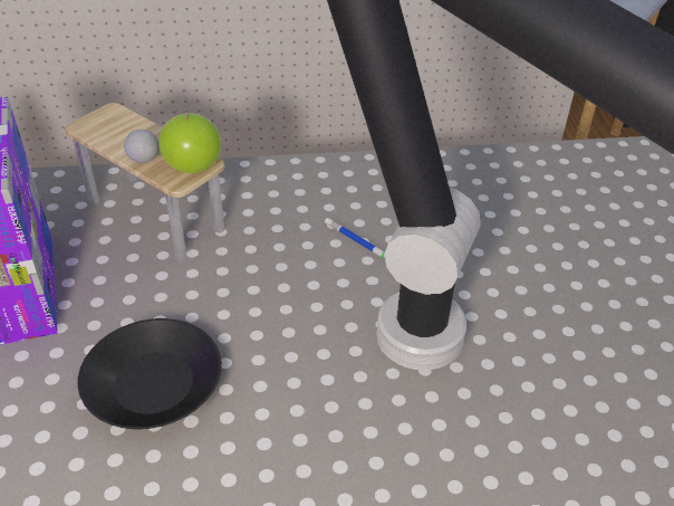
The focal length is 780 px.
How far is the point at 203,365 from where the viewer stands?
33.66 inches

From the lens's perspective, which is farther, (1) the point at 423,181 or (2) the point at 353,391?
(2) the point at 353,391

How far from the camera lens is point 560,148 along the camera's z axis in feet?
3.895

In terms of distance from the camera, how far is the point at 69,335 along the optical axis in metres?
0.898

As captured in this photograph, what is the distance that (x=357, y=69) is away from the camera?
26.50 inches

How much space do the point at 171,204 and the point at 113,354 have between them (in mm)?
186

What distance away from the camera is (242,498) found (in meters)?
0.753

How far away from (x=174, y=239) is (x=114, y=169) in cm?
21.8

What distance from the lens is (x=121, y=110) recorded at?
3.375ft

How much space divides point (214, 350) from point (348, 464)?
19.3 centimetres

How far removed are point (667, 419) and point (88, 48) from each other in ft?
3.642

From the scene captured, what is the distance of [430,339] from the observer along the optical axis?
85.7 centimetres

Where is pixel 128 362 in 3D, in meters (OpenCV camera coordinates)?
(-0.226, 0.119, 0.867)

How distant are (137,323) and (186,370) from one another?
7.9cm

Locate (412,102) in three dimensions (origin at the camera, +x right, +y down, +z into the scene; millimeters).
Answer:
(66, -132, 688)

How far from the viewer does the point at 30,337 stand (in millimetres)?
892

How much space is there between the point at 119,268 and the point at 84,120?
19.7cm

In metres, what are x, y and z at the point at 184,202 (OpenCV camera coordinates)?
(-0.205, -0.068, 1.073)

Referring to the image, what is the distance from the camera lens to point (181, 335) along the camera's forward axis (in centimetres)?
88.0
